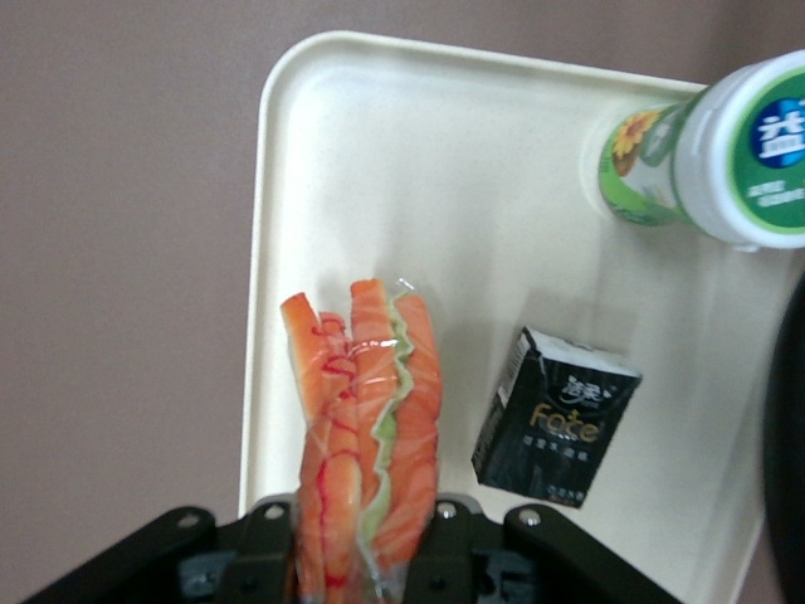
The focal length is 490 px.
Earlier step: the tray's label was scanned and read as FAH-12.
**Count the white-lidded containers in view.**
Just one.

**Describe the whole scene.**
A cream tray sits on a plain brownish surface, with a green-and-white container with a white lid and a small black packet on it. At the bottom, black gripper fingers are around a clear-wrapped item with orange and green layers.

**How wide do my fingers need to spread to hold the small black carton @ (557, 415) (cm)?**
5.5 cm

**closest to cam between the cream tray @ (414, 164) and the green-labelled bottle @ (710, 159)?**
the green-labelled bottle

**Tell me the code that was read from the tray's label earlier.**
The code read from the tray's label was FAH-12.

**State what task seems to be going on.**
The gripper seems to be picking up a wrapped food-like item from the tray or placing it there.

**The sandwich @ (365, 427) or the small black carton @ (557, 415), farther from camera?**
the small black carton

